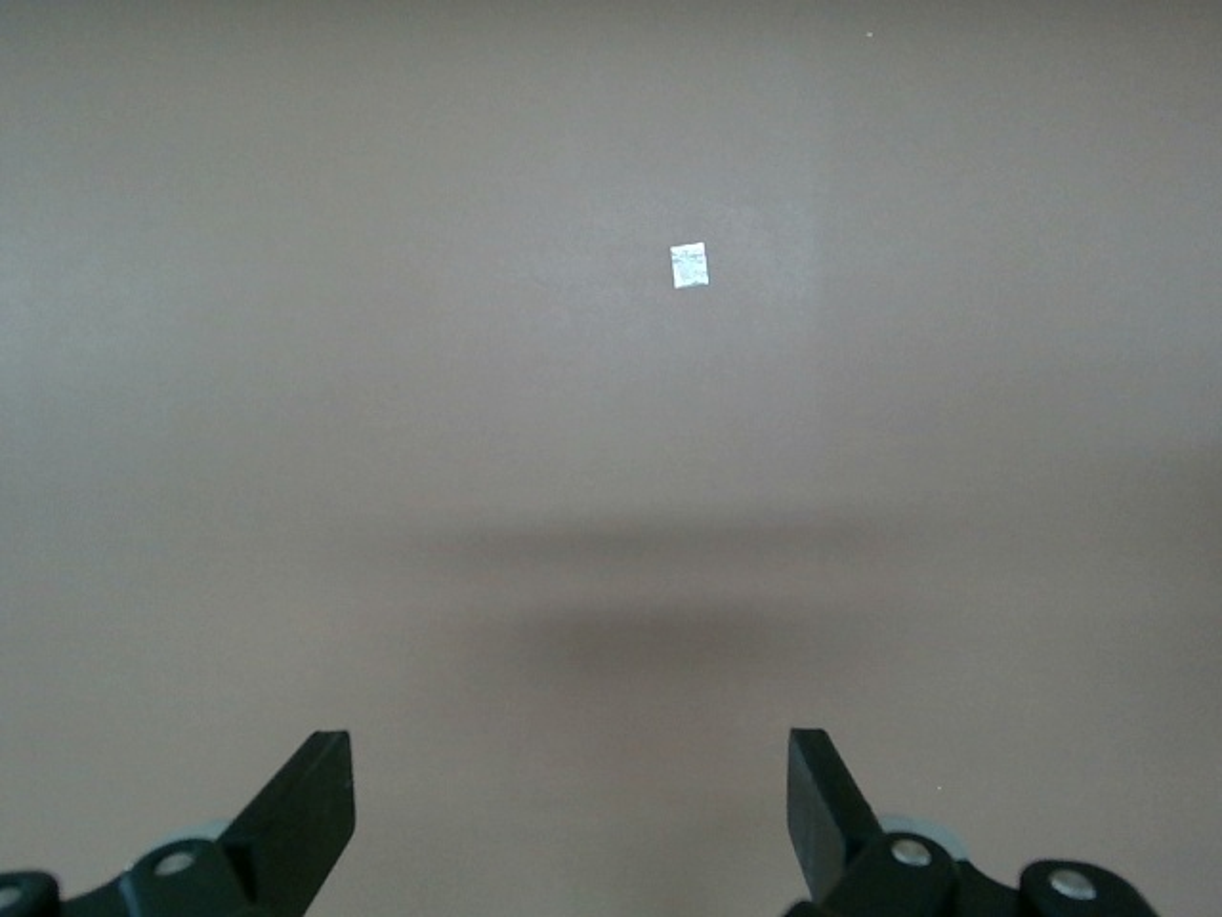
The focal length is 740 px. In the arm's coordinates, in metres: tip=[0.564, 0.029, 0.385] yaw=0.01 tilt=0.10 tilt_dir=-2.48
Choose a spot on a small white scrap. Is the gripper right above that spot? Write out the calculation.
Small white scrap: at (688, 266)
Where the gripper would land: (645, 473)
Gap right in the image ≈ 0.032 m
Gap up in the image ≈ 0.148 m
Image right, in the arm's axes = (cos(yaw), sin(yaw)) = (cos(0.01), sin(0.01)) = (1.000, 0.010)
Image up, in the arm's axes = (-sin(yaw), cos(yaw)) = (-0.010, 1.000)
Move = gap right × image right + gap up × image up = 0.032 × (1.000, 0.010) + 0.148 × (-0.010, 1.000) = (0.031, 0.148) m
Target = tip + move = (0.564, 0.029) + (0.031, 0.148) = (0.595, 0.177) m
Distance to move = √(0.031² + 0.148²) = 0.151 m
Lined up (within 0.02 m)? 0.151 ≥ 0.02, so no
